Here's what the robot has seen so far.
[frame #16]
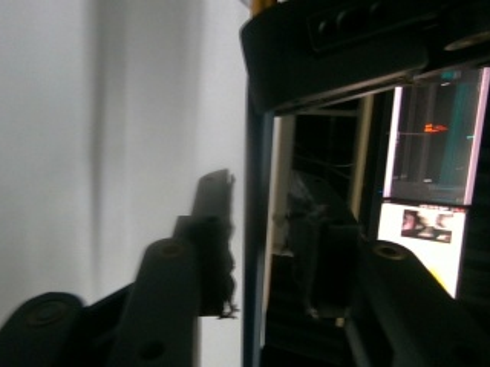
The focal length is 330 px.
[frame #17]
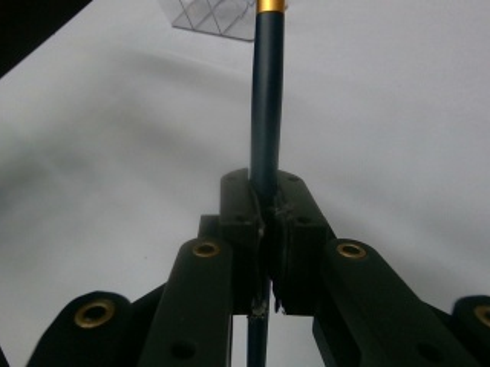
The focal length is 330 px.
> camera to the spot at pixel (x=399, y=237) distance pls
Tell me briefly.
About 0.179 m from the camera.
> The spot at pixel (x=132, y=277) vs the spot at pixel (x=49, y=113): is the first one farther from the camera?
Nope
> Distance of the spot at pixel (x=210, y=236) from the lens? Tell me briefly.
Estimated at 0.082 m.
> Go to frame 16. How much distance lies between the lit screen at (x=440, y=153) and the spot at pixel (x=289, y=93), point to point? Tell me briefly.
Around 1.642 m, point to point.
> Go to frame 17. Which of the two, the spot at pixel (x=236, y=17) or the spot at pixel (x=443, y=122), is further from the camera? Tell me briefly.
Looks like the spot at pixel (x=236, y=17).
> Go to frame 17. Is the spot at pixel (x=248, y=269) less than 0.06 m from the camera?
Nope
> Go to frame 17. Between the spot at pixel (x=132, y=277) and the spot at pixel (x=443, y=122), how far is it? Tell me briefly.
My estimate is 0.216 m.
